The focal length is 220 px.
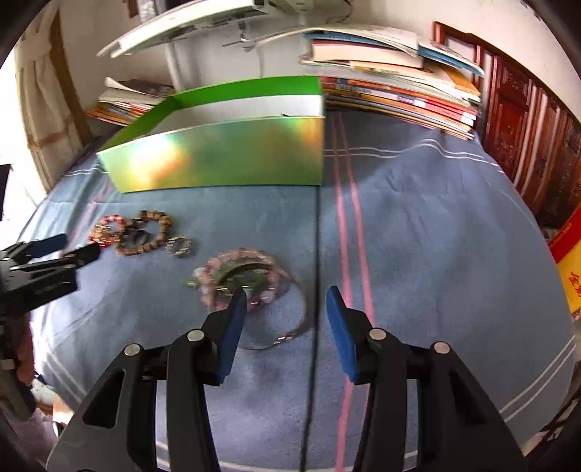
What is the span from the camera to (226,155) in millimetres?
195

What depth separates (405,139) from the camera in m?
0.259

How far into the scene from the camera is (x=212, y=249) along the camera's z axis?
0.177 metres

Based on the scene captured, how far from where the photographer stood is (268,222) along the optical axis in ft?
0.628

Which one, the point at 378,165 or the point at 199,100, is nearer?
the point at 378,165

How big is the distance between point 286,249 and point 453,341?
14.4cm

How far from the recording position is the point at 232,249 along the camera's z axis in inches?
6.90

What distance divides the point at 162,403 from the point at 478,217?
32.2 centimetres

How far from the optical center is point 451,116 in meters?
0.263

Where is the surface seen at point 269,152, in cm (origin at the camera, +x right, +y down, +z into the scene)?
(-1.6, -7.5, 18.9)

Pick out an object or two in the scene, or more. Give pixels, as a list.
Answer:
- thin wire hoop [287, 327]
- pale pink bead bracelet [240, 276]

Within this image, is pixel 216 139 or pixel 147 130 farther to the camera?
pixel 147 130

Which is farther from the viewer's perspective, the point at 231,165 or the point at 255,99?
the point at 255,99

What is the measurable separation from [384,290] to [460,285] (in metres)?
0.069

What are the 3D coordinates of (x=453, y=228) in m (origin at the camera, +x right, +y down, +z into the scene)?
(0.157, -0.007, 0.169)

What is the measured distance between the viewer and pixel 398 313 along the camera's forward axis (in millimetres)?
130

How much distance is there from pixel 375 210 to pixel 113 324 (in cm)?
24.7

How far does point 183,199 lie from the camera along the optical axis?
0.222m
